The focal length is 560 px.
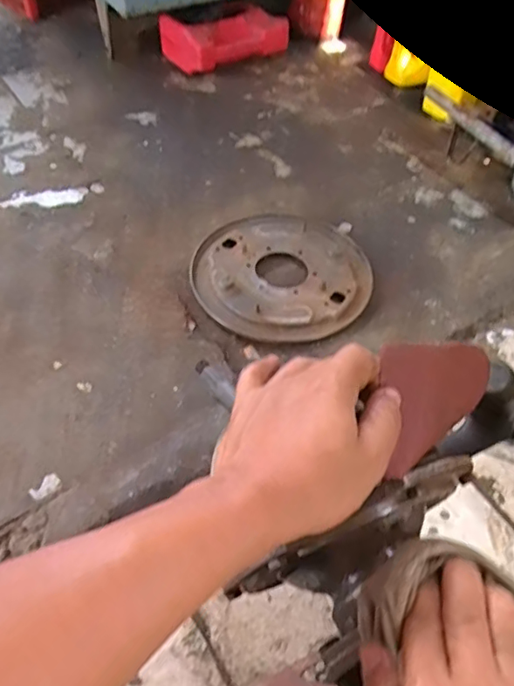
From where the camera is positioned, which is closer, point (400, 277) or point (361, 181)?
point (400, 277)

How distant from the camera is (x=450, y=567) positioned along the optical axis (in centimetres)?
31.4

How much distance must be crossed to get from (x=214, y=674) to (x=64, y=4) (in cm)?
135.7

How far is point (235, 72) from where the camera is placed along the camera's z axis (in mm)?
1246

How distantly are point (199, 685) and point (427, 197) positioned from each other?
2.916ft

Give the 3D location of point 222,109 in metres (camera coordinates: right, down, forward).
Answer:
(-0.073, -0.491, 1.188)

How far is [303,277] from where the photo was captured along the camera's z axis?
3.047 feet

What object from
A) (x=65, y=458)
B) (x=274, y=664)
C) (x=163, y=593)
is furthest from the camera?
(x=65, y=458)

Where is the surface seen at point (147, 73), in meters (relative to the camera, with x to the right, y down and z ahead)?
(-0.237, -0.586, 1.229)

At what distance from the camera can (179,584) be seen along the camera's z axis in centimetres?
24.1

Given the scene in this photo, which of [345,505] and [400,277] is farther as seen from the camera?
[400,277]

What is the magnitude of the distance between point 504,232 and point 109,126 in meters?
0.794

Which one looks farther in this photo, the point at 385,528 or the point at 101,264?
the point at 101,264

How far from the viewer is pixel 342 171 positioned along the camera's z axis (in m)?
1.110

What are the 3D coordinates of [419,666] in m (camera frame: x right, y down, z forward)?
(0.079, 0.156, 0.273)

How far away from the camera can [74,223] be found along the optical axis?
0.986 meters

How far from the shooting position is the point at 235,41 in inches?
47.50

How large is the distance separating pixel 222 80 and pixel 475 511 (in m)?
1.006

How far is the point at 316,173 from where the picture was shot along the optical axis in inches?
43.60

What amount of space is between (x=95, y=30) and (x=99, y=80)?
0.139 m

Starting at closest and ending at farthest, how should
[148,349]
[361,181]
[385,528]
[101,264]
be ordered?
1. [385,528]
2. [148,349]
3. [101,264]
4. [361,181]

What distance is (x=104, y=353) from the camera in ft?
2.757

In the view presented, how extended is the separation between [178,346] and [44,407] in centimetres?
20.8
